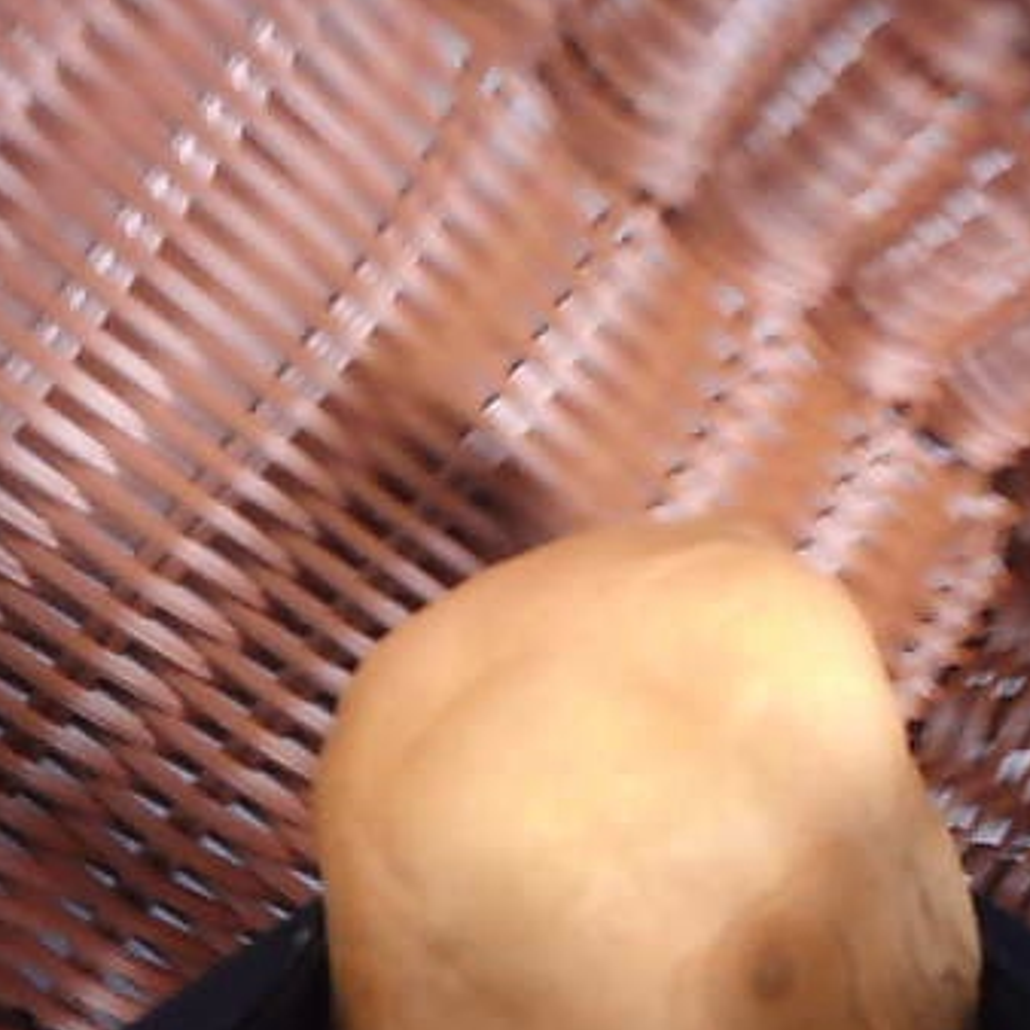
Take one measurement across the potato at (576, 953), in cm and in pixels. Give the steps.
True size ≈ 5.8 cm
Edges: (330, 953), (979, 953)
Size in pixels = 979 - 330 = 649 px
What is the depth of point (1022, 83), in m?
0.176
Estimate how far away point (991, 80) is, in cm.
17.7
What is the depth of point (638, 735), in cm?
11.4
